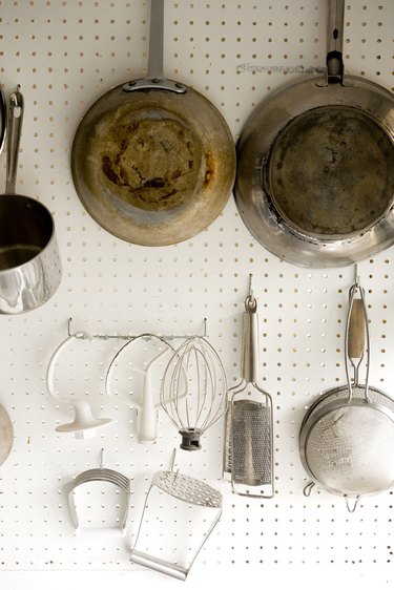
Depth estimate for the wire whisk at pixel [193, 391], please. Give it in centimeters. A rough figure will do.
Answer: ~149 cm
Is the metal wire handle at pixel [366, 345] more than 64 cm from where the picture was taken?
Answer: yes
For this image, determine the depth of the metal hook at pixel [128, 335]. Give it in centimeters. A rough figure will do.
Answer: ~148 cm
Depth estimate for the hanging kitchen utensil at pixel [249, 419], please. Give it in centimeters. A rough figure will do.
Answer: ~146 cm
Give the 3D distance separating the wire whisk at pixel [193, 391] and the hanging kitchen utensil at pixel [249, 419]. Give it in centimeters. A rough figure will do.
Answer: ~10 cm
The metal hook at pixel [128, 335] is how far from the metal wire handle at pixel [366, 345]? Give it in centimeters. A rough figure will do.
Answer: ~39 cm
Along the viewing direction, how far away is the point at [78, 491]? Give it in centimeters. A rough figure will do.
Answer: ~152 cm
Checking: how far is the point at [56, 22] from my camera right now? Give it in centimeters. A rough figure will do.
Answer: ~143 cm
